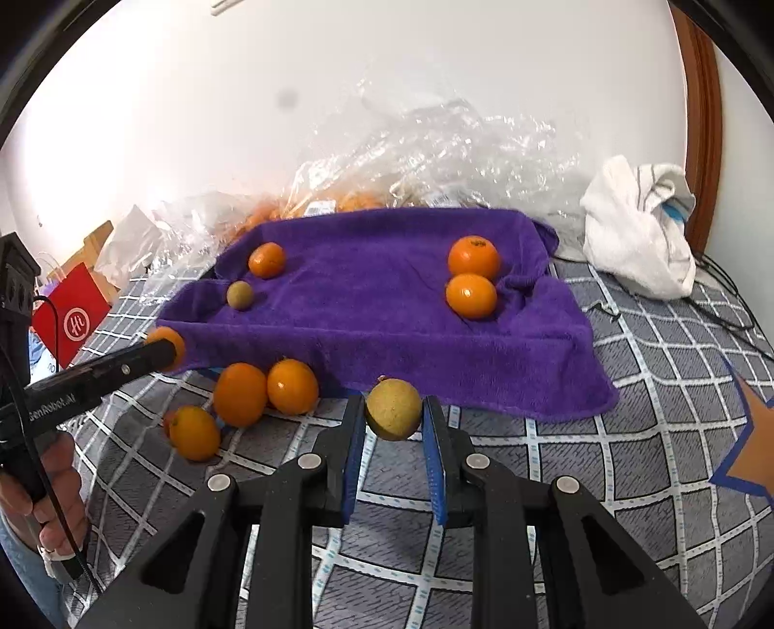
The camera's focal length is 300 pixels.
| larger camera distance the white cloth or the smaller orange | The smaller orange |
| gripper opening for the small yellow-green fruit seen at [393, 409] | 2.1 centimetres |
| the purple towel depth estimate | 23.4 centimetres |
| distant one of the little greenish fruit seen at [240, 294], the small yellow-green fruit seen at [393, 409] | The little greenish fruit |
